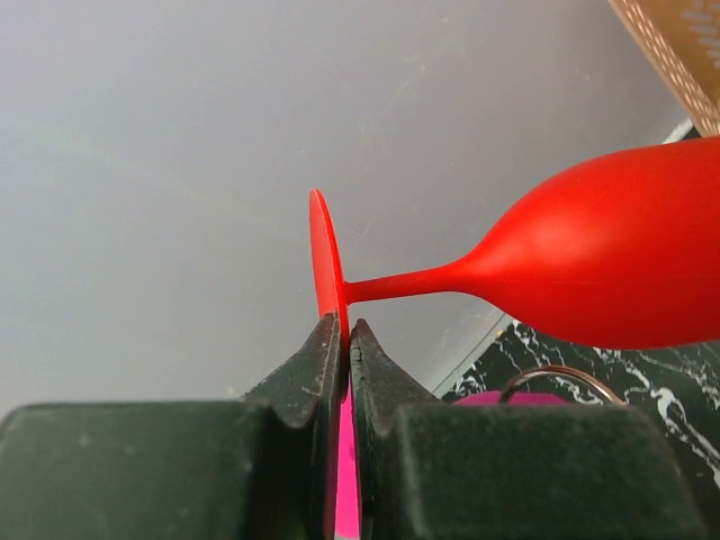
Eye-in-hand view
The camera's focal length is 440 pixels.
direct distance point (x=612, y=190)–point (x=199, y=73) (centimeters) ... 31.9
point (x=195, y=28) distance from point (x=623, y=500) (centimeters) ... 38.8
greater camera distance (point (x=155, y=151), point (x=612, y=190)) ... point (x=155, y=151)
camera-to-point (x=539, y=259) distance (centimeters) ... 14.8
